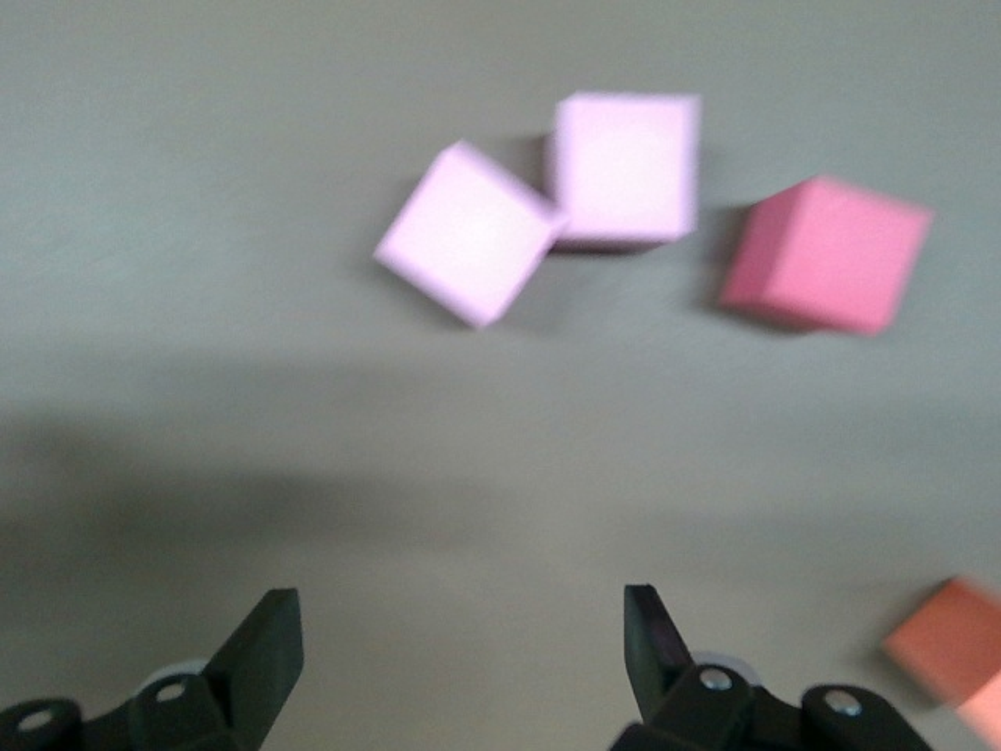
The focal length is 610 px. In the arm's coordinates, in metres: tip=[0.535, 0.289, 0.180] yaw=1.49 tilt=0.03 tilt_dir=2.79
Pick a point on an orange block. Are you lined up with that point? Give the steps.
Orange block: pixel (947, 645)
Spot straight below the gripper: (480, 452)
Gap right in the image ~ 0.261 m
Gap up in the image ~ -0.109 m
Image right, in the arm's axes = (cos(yaw), sin(yaw)) = (cos(1.49), sin(1.49)) = (0.081, 0.997)
Image up, in the arm's axes = (-sin(yaw), cos(yaw)) = (-0.997, 0.081)
Move = gap right * image right + gap up * image up = 0.261 * (0.081, 0.997) + (-0.109) * (-0.997, 0.081) = (0.130, 0.251) m
Goal = tip + move = (0.535, 0.289) + (0.130, 0.251) = (0.665, 0.540) m
Length of the move = sqrt(0.130**2 + 0.251**2) = 0.283 m
Lined up (within 0.02 m)? 0.283 >= 0.02, so no
